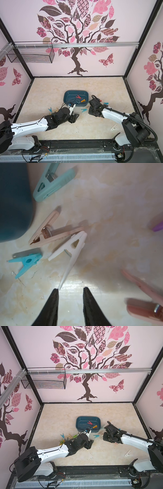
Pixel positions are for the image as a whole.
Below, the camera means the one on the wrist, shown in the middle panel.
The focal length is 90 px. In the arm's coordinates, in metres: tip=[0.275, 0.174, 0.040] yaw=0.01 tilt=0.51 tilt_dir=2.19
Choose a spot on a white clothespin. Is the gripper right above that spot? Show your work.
White clothespin: pixel (70, 247)
Where the gripper would land: (79, 279)
Offset right in the picture ≈ -0.011 m
Offset up in the picture ≈ 0.042 m
Picture right, in the arm's axes = (cos(yaw), sin(yaw)) = (cos(0.01), sin(0.01)) = (1.000, 0.010)
Picture up, in the arm's axes = (-sin(yaw), cos(yaw)) = (-0.010, 1.000)
Move = offset right * picture right + offset up * picture up = -0.011 * (1.000, 0.010) + 0.042 * (-0.010, 1.000) = (-0.011, 0.042) m
New position = tip + move = (0.275, 0.174) + (-0.011, 0.042) = (0.264, 0.216) m
Length of the move = sqrt((-0.011)^2 + 0.042^2) = 0.043 m
Lined up (within 0.02 m)? 0.043 >= 0.02, so no
